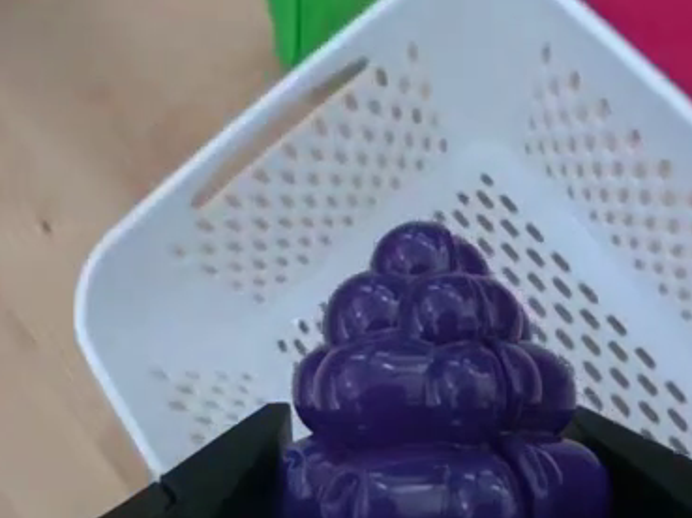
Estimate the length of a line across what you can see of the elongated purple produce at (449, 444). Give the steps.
Physical size ≈ 3.7 cm
Edges: (296, 441), (583, 447)
Size in pixels = sqrt((583 - 296)^2 + (447 - 441)^2) = 287 px
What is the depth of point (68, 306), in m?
0.263
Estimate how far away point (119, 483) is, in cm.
24.6
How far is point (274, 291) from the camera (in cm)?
23.0
